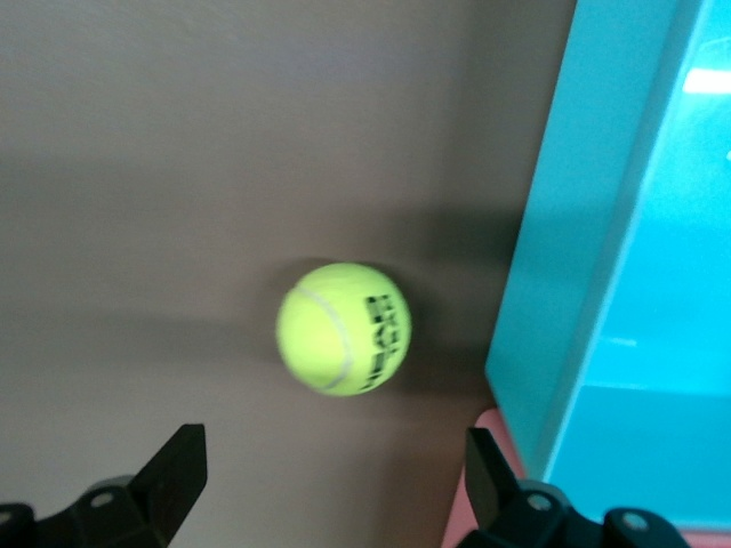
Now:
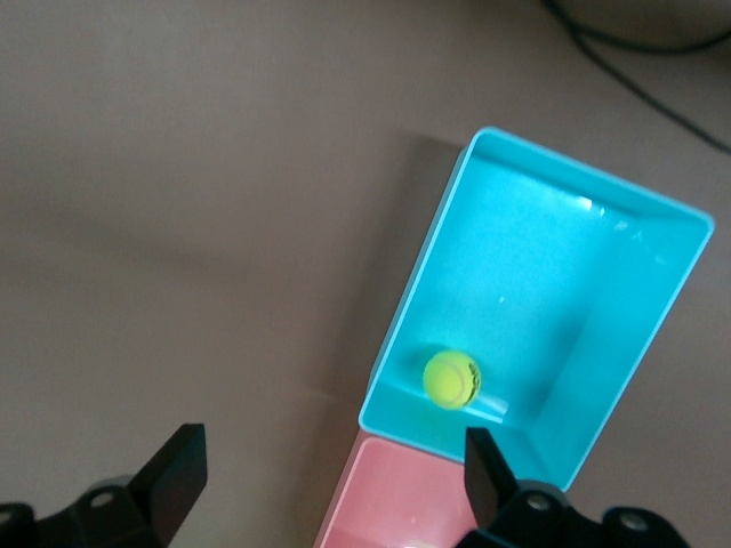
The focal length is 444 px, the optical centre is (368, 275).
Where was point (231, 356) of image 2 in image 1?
[187, 395]
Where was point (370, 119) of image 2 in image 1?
out of view
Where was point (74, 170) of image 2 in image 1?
out of view
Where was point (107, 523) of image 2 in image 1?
on the gripper
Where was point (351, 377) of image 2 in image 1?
[434, 381]
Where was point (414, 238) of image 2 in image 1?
[532, 52]
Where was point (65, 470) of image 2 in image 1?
out of view
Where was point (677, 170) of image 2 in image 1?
out of view
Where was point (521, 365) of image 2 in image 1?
out of view
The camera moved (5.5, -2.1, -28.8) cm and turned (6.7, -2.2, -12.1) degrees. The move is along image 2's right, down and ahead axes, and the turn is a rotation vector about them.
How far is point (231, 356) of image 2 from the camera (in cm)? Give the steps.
Match in image 1: (187, 395)
Lens distortion: small
Without the rotation = (187, 395) rotated by (-6.7, 2.2, 12.1) degrees = (174, 410)
Parallax in x = 174 - 231 = -57 px
Pixels from centre = 174 - 368 = -194 px
Depth = (focal length · move right - pixels from centre · move ahead) / parallax = (444 · 5.5 - (-194) · (-28.8)) / (-57) = (2442 - 5587.2) / (-57) = -3145.2 / (-57) = 55.2 cm
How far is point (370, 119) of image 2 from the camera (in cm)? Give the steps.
Match in image 1: out of view, so can't triangulate
Estimated depth ≈ 48.1 cm
